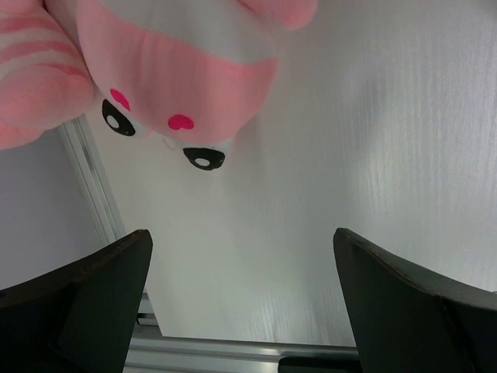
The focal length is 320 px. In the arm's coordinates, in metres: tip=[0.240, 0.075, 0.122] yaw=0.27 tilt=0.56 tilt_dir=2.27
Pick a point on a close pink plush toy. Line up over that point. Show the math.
Close pink plush toy: pixel (182, 69)
Spot straight below the gripper: (277, 173)
Offset right in the picture ~ -0.036 m
Offset up in the picture ~ 0.074 m
Picture right, in the arm's axes = (cos(yaw), sin(yaw)) = (cos(0.27), sin(0.27)) = (0.964, 0.267)
Picture up, in the arm's axes = (-sin(yaw), cos(yaw)) = (-0.267, 0.964)
Move = offset right * picture right + offset up * picture up = -0.036 * (0.964, 0.267) + 0.074 * (-0.267, 0.964) = (-0.054, 0.062) m
Goal = tip + move = (0.240, 0.075) + (-0.054, 0.062) = (0.186, 0.137) m
Distance to move = sqrt((-0.054)**2 + 0.062**2) = 0.082 m
Lined up before moving (within 0.02 m)? 0.082 >= 0.02, so no
